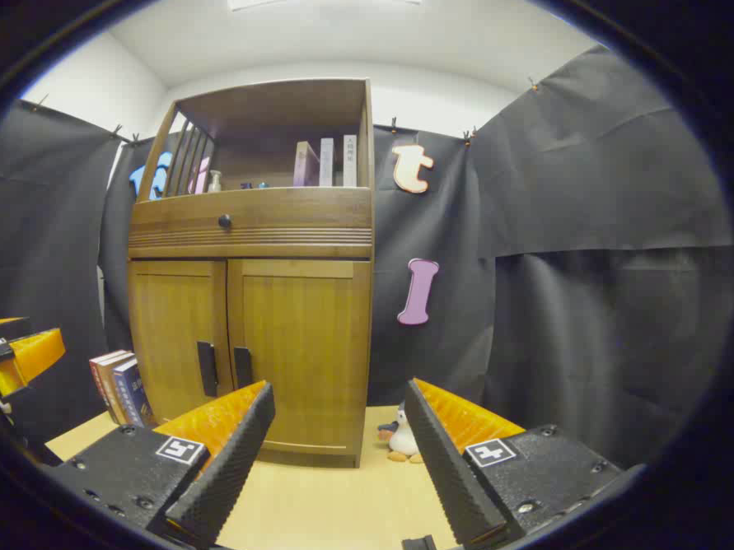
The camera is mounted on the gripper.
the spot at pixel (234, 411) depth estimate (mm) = 100
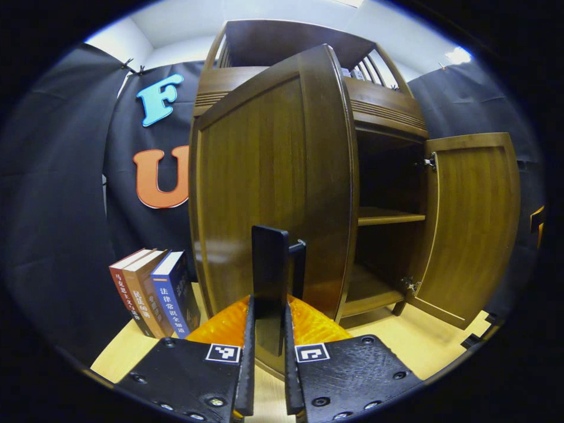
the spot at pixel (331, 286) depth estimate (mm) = 134
